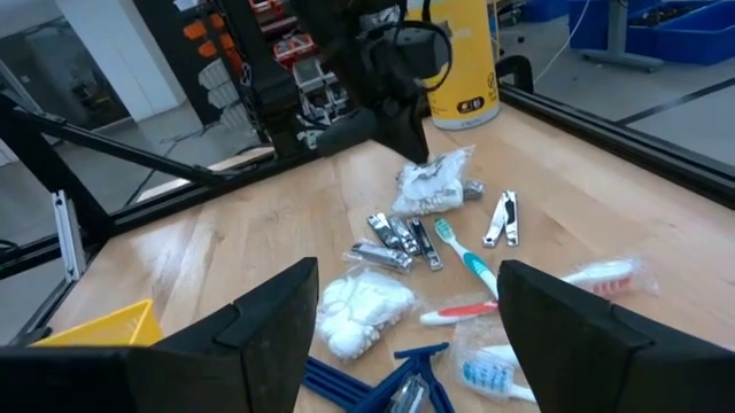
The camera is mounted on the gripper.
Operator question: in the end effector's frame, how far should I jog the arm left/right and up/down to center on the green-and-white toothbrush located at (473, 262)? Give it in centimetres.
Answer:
7.8 centimetres to the right / 10.0 centimetres down
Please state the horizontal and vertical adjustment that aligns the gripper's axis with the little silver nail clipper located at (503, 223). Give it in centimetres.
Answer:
12.0 centimetres to the right / 8.5 centimetres down
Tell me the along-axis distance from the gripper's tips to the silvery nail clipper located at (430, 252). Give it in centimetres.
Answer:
22.6 centimetres
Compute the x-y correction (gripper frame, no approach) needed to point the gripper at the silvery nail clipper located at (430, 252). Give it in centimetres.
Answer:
4.7 centimetres to the right / 11.1 centimetres down
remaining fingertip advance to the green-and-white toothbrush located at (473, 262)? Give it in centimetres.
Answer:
18.6 centimetres
